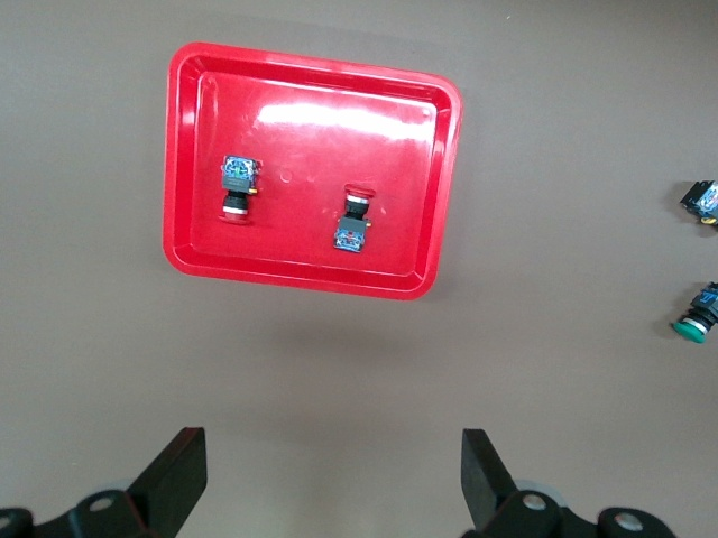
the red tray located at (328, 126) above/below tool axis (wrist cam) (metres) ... 0.208 up
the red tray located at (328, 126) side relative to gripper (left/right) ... left
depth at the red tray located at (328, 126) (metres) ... 0.521
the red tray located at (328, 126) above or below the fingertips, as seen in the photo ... above
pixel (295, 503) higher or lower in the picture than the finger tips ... lower
